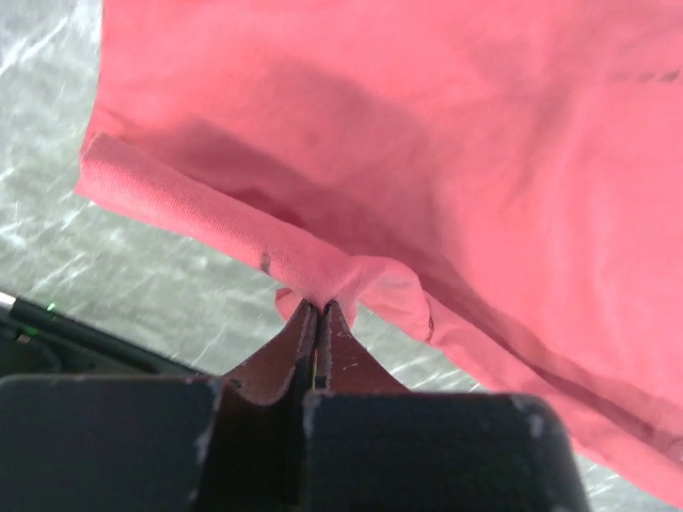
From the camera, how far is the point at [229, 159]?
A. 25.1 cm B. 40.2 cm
A
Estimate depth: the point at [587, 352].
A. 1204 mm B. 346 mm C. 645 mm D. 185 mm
B
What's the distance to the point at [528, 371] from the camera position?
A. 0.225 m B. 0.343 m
B
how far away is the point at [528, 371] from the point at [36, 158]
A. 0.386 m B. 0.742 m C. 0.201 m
A
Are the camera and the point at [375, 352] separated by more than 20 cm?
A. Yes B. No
A
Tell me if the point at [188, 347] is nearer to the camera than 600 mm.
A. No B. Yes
B
